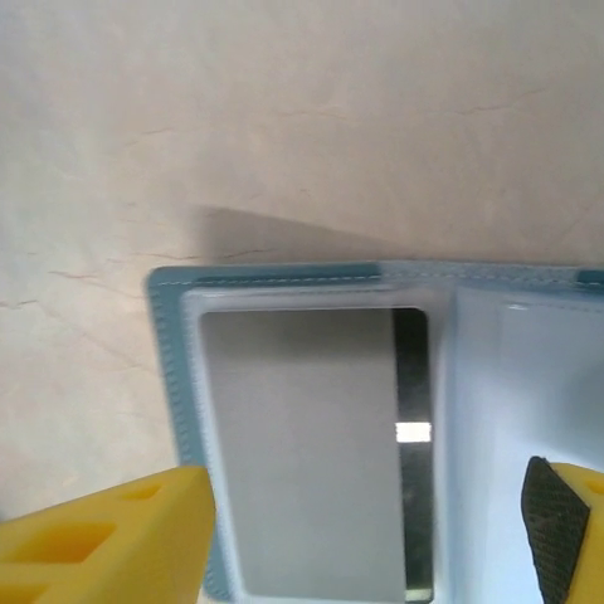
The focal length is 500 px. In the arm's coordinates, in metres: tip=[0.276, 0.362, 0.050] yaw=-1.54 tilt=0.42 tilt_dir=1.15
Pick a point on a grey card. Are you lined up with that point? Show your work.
Grey card: at (300, 441)
Where the gripper would land: (412, 423)
Gap right in the picture ≈ -0.028 m
Gap up in the picture ≈ -0.008 m
Picture right, in the arm's axes = (cos(yaw), sin(yaw)) = (cos(-1.54), sin(-1.54)) = (0.031, -1.000)
Picture up, in the arm's axes = (-sin(yaw), cos(yaw)) = (1.000, 0.031)
Move = gap right × picture right + gap up × picture up = -0.028 × (0.031, -1.000) + (-0.008) × (1.000, 0.031) = (-0.009, 0.028) m
New position = tip + move = (0.276, 0.362) + (-0.009, 0.028) = (0.267, 0.390) m
Distance to move = √((-0.009)² + 0.028²) = 0.029 m
Lined up (within 0.02 m)? 0.029 ≥ 0.02, so no
